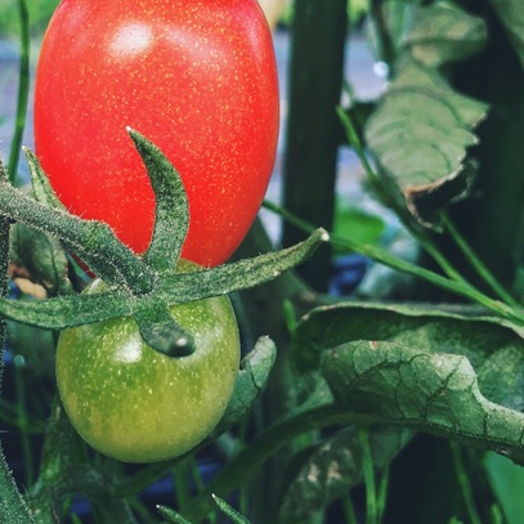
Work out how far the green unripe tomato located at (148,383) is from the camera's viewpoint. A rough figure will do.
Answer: approximately 182 millimeters
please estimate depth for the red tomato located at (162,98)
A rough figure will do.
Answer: approximately 194 millimeters
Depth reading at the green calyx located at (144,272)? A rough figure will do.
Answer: approximately 177 millimeters
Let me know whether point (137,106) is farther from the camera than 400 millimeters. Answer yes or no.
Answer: no
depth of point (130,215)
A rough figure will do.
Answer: approximately 200 millimeters
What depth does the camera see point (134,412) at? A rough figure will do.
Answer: approximately 182 millimeters
